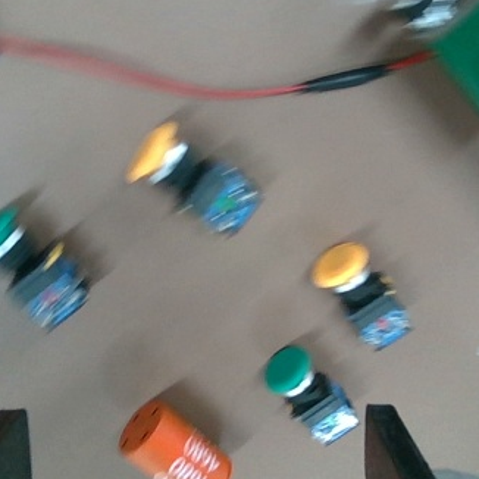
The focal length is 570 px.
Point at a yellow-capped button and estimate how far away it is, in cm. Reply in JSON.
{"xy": [344, 260], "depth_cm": 39.4}
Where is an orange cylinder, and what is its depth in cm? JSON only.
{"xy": [162, 444], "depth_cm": 40.6}
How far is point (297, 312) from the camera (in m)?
0.428
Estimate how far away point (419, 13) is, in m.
0.300
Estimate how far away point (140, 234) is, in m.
0.392
